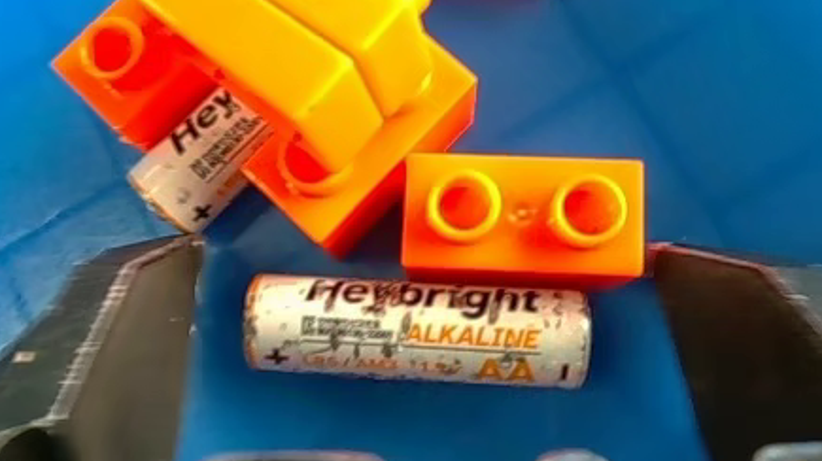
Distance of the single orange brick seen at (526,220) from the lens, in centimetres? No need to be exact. 10
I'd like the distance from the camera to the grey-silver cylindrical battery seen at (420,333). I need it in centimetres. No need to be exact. 10
